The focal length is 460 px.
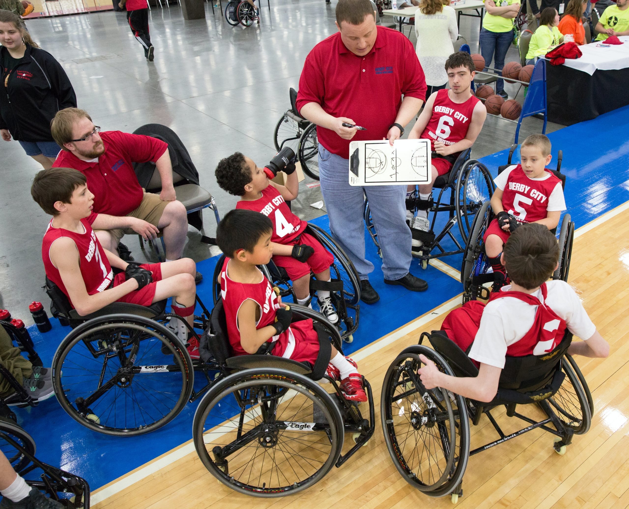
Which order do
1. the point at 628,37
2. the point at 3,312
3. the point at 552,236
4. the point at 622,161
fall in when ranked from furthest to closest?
1. the point at 628,37
2. the point at 622,161
3. the point at 3,312
4. the point at 552,236

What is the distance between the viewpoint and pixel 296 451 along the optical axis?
2061mm

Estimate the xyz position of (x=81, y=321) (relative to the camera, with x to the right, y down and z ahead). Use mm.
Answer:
(-1103, 317, 2180)

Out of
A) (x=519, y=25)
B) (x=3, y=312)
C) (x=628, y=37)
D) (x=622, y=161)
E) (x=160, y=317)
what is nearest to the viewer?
(x=160, y=317)

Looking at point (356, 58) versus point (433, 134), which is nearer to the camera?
point (356, 58)

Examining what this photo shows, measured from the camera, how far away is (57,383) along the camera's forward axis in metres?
1.97

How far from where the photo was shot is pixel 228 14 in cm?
1159

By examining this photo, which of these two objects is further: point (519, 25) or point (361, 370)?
point (519, 25)

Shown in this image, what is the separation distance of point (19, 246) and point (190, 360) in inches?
97.8

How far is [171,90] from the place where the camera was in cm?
709

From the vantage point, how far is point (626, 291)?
285cm

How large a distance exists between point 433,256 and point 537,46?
372cm

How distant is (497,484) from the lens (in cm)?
187

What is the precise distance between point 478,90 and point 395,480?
4921 millimetres

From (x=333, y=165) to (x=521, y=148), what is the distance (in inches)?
40.9

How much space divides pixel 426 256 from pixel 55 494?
2.41 metres

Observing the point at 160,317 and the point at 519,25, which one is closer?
the point at 160,317

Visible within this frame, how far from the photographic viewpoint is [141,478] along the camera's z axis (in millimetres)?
1979

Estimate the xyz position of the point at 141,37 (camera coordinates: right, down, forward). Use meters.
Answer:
(-3.31, -4.17, 8.84)

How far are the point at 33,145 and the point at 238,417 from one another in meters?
2.71

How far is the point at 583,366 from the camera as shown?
2373mm

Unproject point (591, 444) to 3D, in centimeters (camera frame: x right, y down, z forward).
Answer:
(120, 83, 200)

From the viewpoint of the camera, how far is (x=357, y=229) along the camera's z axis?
9.23ft
